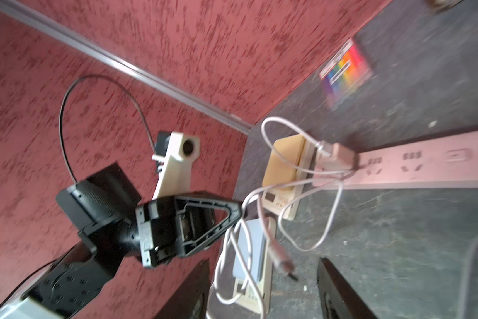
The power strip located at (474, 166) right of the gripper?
Yes
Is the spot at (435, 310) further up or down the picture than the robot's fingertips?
In the picture, the spot at (435, 310) appears further down.
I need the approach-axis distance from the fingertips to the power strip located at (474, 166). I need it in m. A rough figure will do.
0.08 m more.
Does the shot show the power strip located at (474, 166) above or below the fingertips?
The power strip located at (474, 166) appears above the fingertips in the shot.
